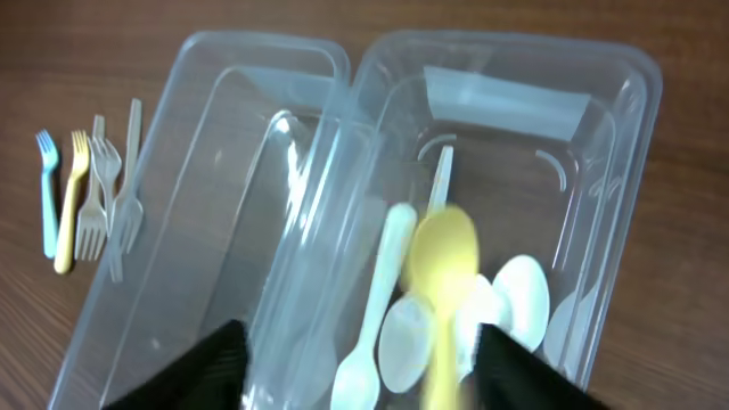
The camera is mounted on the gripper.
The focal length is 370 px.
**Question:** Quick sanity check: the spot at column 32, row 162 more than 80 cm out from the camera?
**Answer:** No.

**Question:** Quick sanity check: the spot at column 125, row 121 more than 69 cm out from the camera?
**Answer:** No.

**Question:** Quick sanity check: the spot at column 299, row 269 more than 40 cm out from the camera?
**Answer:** No.

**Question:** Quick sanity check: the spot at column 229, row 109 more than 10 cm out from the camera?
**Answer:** Yes.

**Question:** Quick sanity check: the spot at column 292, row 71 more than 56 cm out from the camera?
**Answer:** No.

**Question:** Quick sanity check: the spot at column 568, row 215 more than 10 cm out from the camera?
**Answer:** Yes.

